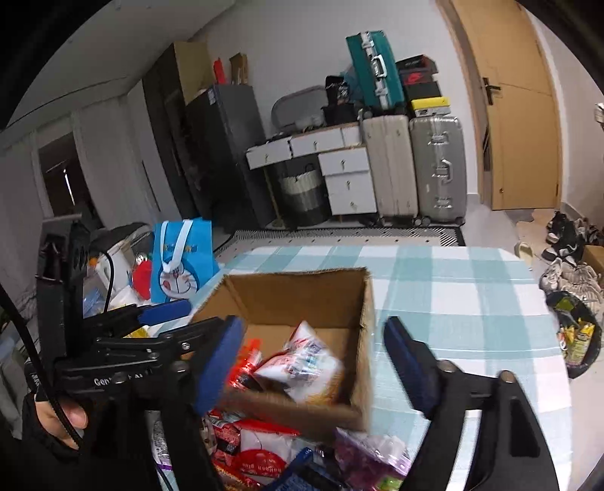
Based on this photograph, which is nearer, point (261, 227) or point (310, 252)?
point (310, 252)

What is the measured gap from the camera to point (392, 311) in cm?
35.1

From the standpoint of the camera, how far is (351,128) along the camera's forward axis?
1610mm

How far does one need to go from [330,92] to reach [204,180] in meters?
1.888

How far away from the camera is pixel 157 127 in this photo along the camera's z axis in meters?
2.365

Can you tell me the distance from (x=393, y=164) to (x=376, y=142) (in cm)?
20.6

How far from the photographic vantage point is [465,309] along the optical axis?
0.303 m

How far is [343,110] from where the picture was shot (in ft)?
5.211

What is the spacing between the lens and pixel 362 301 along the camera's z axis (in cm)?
29.0

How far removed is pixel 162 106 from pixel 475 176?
3983 mm

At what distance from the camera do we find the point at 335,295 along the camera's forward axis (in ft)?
0.969

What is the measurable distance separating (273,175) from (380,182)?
47.10 inches

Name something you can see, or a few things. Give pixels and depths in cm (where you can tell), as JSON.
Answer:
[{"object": "red packet", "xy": [245, 366]}, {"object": "white snack bag", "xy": [302, 363]}, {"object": "tablecloth", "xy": [453, 295], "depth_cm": 33.7}, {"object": "blue Doraemon bag", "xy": [181, 261], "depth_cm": 59.5}, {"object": "open cardboard box", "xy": [272, 295], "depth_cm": 32.2}]

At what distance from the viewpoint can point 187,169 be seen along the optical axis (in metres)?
2.605

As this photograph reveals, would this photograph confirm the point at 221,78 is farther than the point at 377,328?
Yes

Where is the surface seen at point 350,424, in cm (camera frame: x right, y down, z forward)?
(2.8, 12.3, 14.0)

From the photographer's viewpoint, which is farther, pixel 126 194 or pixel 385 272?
pixel 126 194

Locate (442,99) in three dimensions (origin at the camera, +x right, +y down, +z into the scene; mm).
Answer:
(1028, -1275, 1294)
